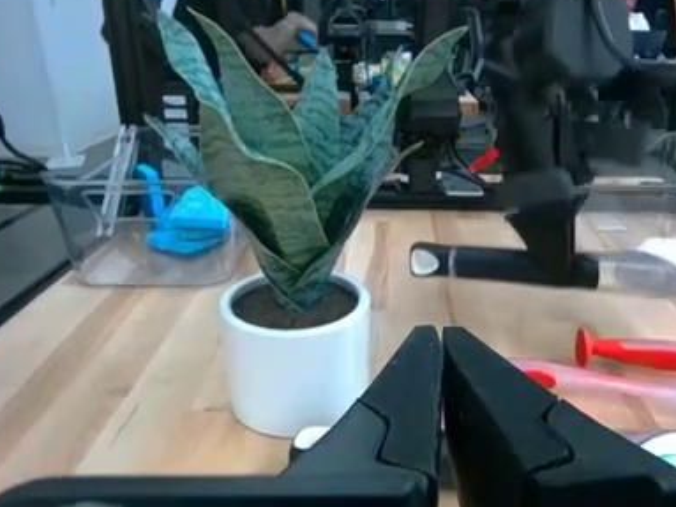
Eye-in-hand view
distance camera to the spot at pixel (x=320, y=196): 31.0 centimetres.
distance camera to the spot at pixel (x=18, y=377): 43.3 centimetres.
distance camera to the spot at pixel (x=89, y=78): 411.3 centimetres.
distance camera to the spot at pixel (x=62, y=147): 396.4 centimetres.
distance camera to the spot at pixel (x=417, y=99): 70.3 centimetres.
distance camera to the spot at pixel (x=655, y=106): 39.5 centimetres.
